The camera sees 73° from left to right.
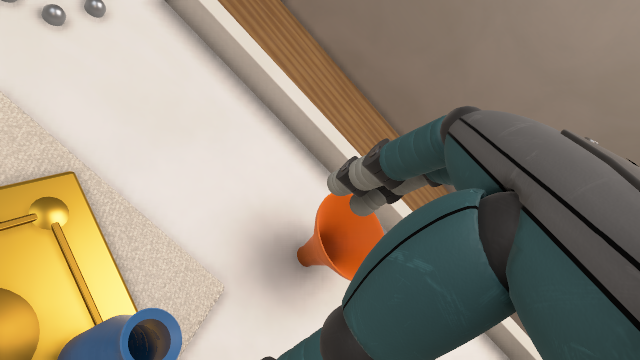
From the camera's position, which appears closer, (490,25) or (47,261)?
(47,261)

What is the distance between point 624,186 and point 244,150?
530mm

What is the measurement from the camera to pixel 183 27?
1.932ft

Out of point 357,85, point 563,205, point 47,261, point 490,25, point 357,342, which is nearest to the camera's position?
point 563,205

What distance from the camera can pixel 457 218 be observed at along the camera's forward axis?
76mm

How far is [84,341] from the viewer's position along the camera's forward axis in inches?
11.82

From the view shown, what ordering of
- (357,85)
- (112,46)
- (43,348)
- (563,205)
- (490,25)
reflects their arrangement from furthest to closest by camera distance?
(357,85) → (490,25) → (112,46) → (43,348) → (563,205)

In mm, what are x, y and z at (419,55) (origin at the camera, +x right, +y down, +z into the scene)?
(461, -577, 2003)

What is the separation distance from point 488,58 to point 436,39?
0.241 metres

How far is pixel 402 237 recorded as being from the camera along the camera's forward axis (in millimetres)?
81

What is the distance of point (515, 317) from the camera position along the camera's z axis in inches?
85.35

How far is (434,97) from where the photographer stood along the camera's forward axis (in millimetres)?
2104

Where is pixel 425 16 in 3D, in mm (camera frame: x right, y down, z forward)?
(460, -714, 1886)

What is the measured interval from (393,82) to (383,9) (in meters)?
0.355

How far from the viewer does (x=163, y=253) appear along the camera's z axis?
431 millimetres

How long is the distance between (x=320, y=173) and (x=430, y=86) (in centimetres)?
158.1

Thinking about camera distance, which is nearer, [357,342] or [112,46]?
[357,342]

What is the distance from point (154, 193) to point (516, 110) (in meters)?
1.904

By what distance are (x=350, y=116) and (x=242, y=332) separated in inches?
66.98

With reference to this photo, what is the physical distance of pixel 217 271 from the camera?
0.477 m

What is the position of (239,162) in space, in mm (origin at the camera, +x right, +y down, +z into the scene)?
(-104, -23, 559)

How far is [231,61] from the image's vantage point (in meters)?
0.606

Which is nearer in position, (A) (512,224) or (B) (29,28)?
(A) (512,224)
